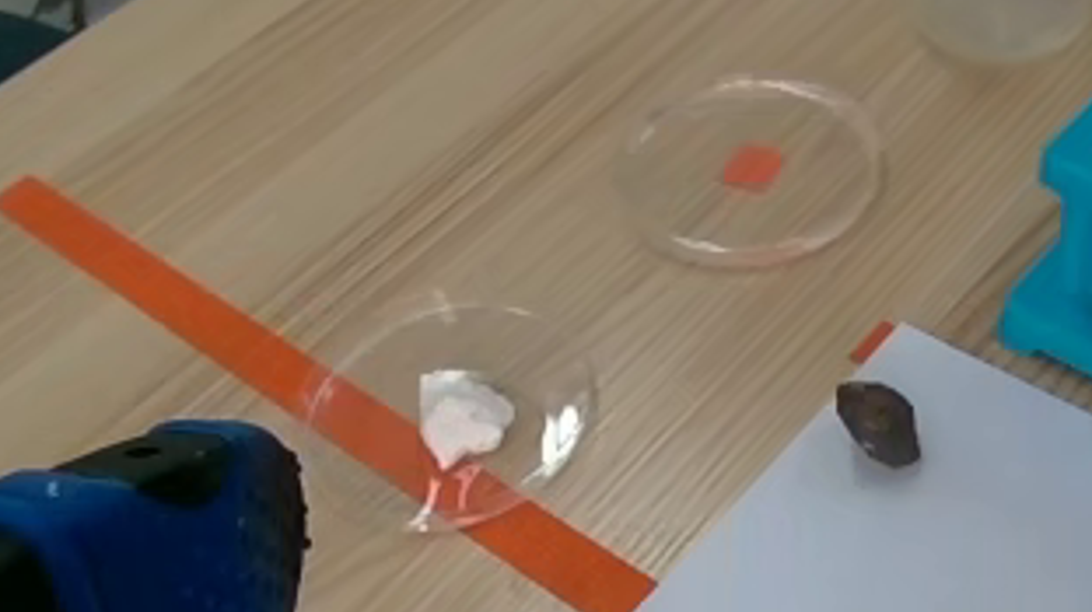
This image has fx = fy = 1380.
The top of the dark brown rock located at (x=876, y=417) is 2 centimeters above the table.
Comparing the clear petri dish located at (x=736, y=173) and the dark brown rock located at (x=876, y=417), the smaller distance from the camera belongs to the dark brown rock.
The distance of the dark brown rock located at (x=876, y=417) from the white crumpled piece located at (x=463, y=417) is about 12 centimeters.
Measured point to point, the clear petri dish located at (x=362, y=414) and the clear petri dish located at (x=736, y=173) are 15 centimeters apart.
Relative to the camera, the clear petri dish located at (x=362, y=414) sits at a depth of 43 centimeters.
